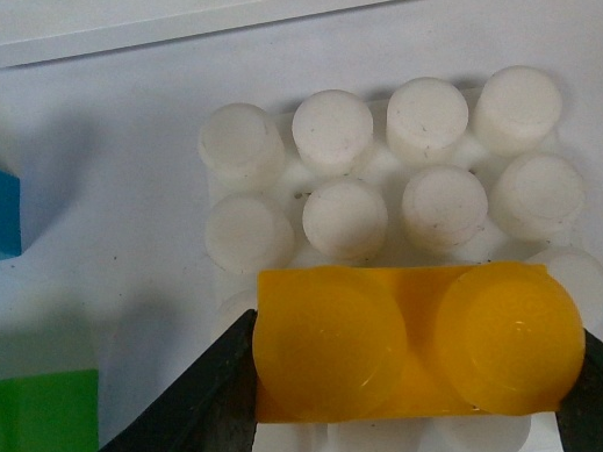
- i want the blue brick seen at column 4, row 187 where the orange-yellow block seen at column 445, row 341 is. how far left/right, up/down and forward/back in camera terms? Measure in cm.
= right: 14.2 / down: 3.6 / back: 8.8
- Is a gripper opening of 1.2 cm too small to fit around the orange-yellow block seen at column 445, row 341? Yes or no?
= yes
